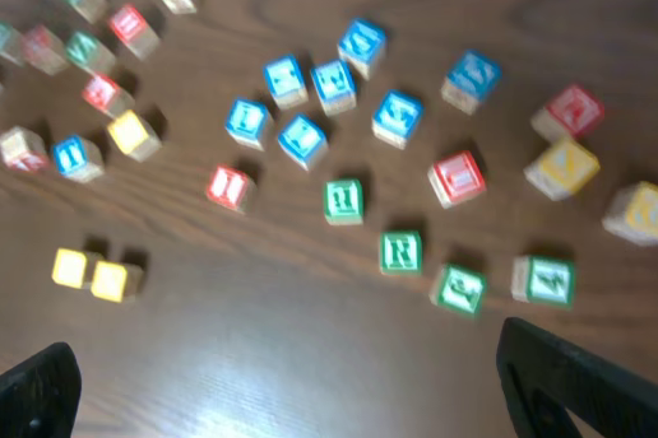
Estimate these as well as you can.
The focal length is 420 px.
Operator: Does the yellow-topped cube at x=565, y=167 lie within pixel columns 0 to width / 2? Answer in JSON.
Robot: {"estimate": "no"}
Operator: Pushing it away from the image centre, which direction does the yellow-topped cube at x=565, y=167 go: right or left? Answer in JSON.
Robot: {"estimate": "right"}
